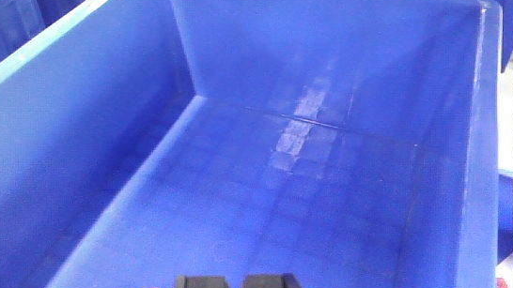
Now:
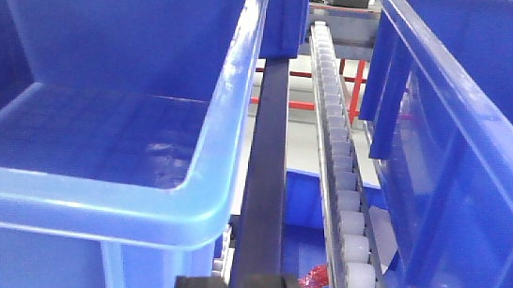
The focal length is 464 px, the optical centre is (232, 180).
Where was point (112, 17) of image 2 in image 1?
[286, 40]
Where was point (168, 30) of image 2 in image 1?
[350, 59]
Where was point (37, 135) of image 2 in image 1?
[198, 180]
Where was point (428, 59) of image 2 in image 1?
out of view
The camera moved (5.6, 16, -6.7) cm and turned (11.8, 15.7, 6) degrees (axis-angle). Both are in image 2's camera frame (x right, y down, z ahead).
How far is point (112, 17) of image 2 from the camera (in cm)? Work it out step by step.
In image 1: (286, 40)
Lens distortion: small
Without the rotation = (286, 40) rotated by (-11.8, -15.7, -6) degrees = (149, 141)
Shift in y = 141 - 17 = 124 px
Pixels from centre = 141 - 180 = -39 px
Depth = (focal length * move down - pixels from centre * move ahead) / shift = (464 * 16 - (-39) * (-6.7)) / 124 = (7424 - 261.3) / 124 = 7162.7 / 124 = 57.8 cm
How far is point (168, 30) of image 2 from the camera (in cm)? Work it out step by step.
In image 1: (350, 59)
Lens distortion: small
Without the rotation = (350, 59) rotated by (-11.8, -15.7, -6) degrees = (211, 155)
Shift in y = 155 - 30 = 125 px
Pixels from centre = 155 - 180 = -25 px
Depth = (focal length * move down - pixels from centre * move ahead) / shift = (464 * 16 - (-25) * (-6.7)) / 125 = (7424 - 167.5) / 125 = 7256.5 / 125 = 58.1 cm
